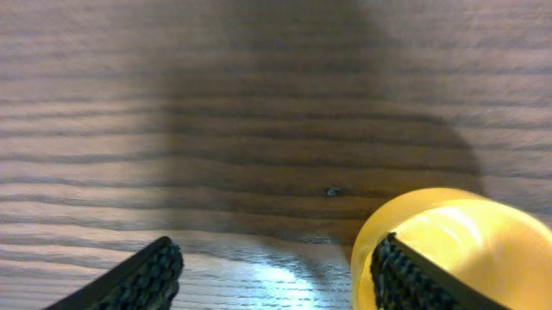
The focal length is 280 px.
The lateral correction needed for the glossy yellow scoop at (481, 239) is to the right.
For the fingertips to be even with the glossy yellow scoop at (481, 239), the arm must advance 13 mm.
